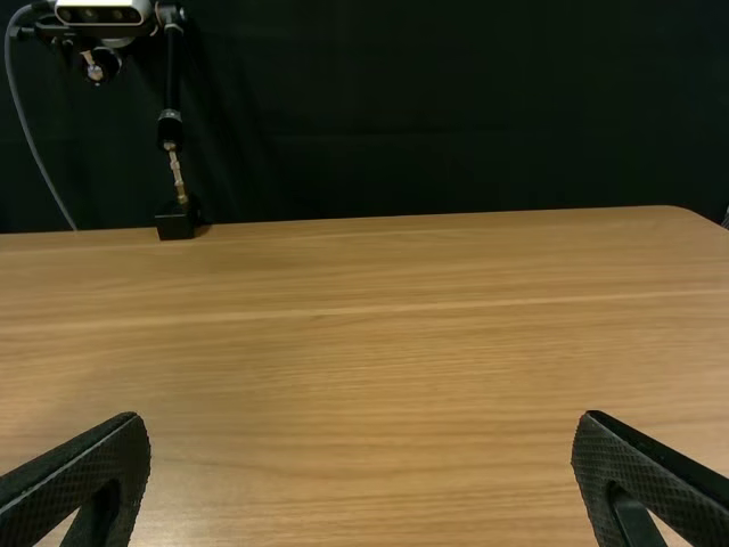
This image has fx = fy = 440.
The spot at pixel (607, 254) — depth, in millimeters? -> It's about 505mm away.
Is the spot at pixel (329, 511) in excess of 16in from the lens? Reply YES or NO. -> NO
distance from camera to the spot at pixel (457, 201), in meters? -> It's roughly 0.741m from the lens.
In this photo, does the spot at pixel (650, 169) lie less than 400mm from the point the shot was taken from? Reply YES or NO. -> NO
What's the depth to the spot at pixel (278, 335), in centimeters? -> Somewhere near 39.6cm.
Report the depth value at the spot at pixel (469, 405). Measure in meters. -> I'd say 0.317m.
